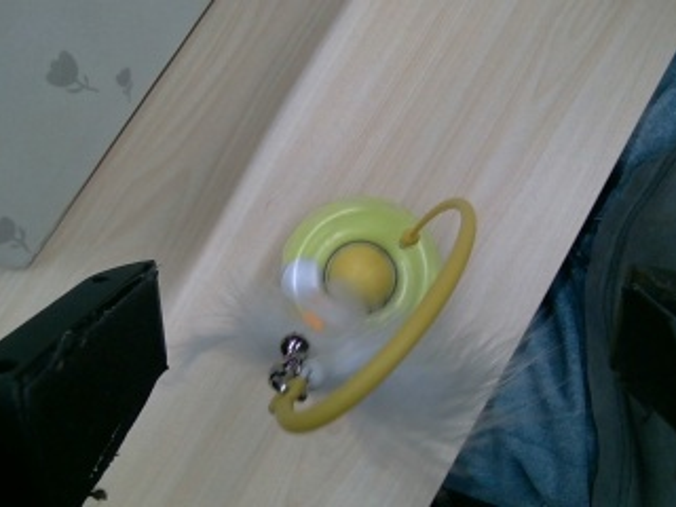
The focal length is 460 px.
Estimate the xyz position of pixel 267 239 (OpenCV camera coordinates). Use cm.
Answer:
(-4.5, -0.9, 29.7)

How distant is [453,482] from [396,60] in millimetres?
295

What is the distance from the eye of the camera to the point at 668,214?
268 mm

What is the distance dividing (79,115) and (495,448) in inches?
13.13

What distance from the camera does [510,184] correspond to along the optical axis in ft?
0.97

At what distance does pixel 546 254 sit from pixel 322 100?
178mm

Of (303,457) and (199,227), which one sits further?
(199,227)

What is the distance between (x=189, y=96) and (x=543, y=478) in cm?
34.9

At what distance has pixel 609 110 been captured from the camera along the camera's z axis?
0.30 m

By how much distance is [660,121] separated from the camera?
12.84 inches

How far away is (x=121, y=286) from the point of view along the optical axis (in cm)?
8.0

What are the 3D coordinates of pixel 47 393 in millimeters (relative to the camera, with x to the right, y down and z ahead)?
(-38, 19, 61)

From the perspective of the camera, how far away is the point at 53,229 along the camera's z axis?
0.30m

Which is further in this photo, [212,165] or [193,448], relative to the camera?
[212,165]

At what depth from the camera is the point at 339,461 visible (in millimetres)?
277

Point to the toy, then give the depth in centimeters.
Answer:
(362, 279), 26.9 centimeters

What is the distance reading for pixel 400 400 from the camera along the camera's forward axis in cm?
28.1
